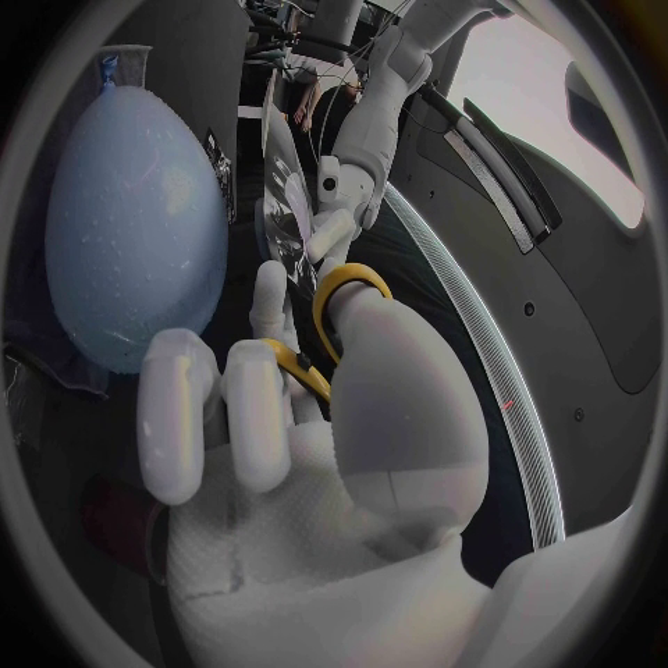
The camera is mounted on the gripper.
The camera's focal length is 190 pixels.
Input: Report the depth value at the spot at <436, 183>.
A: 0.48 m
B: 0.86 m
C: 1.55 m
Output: C
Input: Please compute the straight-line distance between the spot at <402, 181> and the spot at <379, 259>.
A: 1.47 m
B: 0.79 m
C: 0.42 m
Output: A
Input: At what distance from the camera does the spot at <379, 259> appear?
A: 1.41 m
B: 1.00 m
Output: A
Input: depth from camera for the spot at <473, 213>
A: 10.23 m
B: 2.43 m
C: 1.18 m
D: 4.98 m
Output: C
